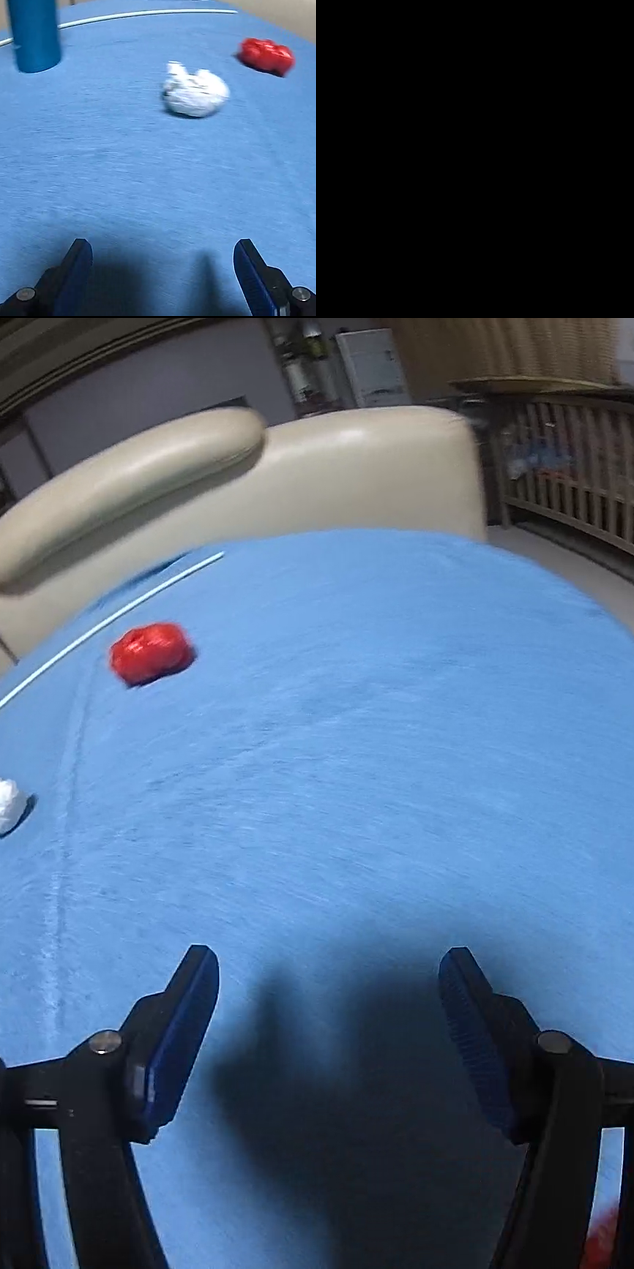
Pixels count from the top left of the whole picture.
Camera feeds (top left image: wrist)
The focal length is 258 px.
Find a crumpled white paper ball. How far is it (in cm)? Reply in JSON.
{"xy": [195, 93], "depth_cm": 20.1}
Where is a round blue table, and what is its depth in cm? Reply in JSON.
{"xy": [119, 182], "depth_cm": 17.8}
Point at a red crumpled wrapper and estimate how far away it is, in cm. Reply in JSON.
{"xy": [266, 55], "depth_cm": 29.9}
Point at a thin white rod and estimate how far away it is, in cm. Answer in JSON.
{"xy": [119, 16], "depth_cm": 40.5}
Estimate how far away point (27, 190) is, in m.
0.164
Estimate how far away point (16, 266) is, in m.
0.130
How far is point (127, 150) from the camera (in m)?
0.198
